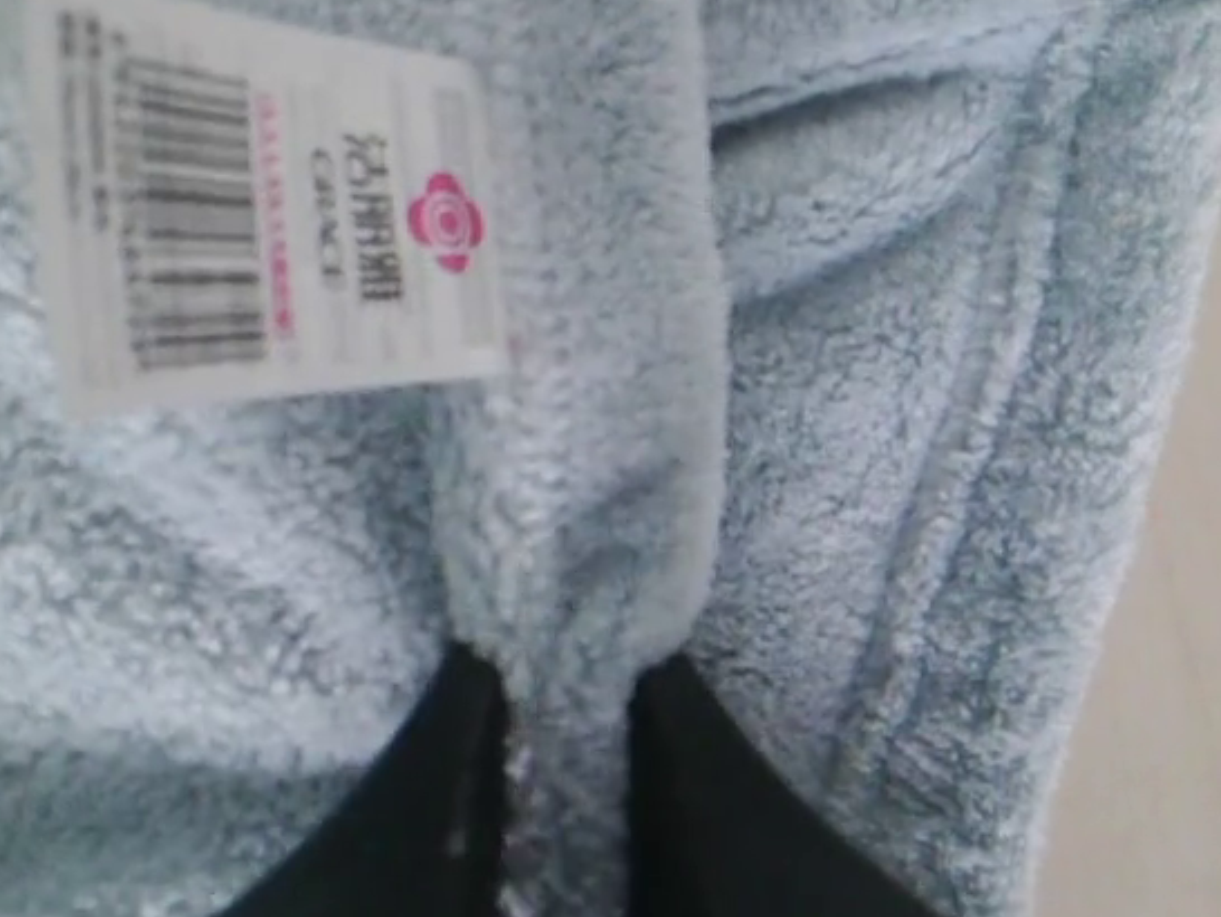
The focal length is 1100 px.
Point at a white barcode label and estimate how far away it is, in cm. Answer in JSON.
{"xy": [260, 197], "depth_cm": 9.8}
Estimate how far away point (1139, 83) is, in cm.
12.6
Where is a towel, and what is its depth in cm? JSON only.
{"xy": [909, 376], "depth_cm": 12.4}
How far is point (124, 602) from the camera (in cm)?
11.4
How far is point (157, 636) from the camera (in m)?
0.114
